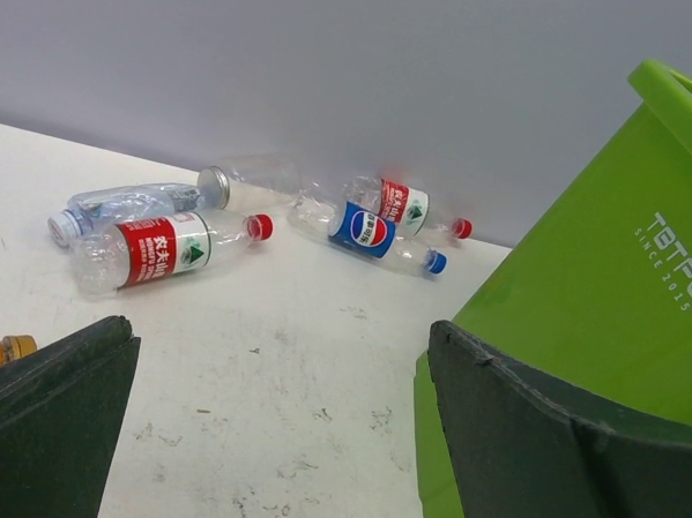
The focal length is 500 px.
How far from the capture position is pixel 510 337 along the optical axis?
17.74 inches

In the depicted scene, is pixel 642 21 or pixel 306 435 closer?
pixel 306 435

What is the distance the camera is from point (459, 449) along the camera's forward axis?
0.123m

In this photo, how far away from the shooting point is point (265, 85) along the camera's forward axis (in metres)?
0.612

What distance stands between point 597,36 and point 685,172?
1.329ft

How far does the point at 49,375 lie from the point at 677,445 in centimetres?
10.2

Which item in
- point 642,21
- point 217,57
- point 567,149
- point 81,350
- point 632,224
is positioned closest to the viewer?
point 81,350

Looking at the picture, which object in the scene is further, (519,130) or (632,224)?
(519,130)

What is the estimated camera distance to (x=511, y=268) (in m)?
0.483

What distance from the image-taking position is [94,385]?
0.368ft

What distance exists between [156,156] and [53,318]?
0.950ft

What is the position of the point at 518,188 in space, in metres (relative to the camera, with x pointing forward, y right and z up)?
(0.833, 0.273, 0.112)

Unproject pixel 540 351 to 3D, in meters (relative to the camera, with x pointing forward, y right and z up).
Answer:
(0.410, 0.152, -0.073)

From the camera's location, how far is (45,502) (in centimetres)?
9.1

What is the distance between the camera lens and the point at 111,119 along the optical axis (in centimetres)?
59.7

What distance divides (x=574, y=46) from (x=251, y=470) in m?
0.633

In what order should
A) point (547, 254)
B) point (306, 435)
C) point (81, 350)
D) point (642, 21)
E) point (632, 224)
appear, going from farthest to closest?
point (642, 21)
point (306, 435)
point (547, 254)
point (632, 224)
point (81, 350)

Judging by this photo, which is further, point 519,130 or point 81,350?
point 519,130

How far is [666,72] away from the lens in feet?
1.284

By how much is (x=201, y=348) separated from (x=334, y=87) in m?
0.363

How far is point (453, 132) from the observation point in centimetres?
72.5

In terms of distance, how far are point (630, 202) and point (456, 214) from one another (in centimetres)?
47.4

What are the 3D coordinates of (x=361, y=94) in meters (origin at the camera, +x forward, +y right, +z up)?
(0.649, 0.017, 0.211)
